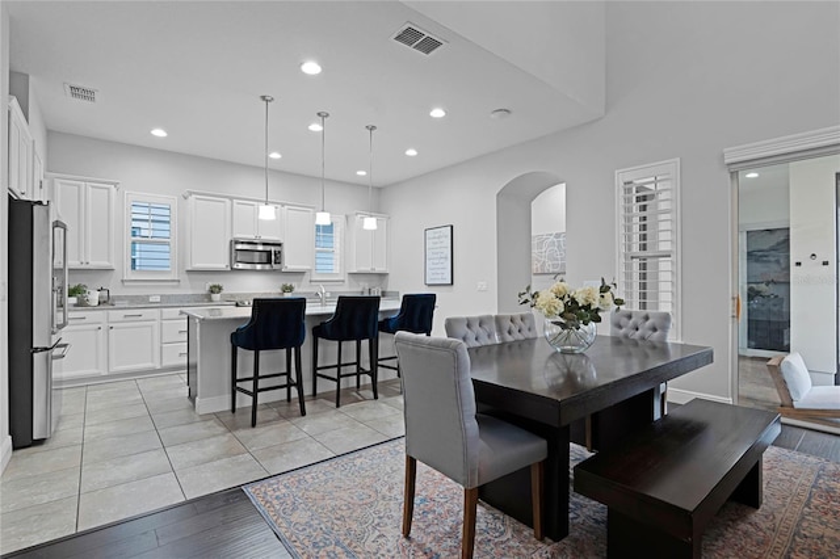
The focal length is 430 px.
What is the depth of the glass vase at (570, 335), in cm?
260.9
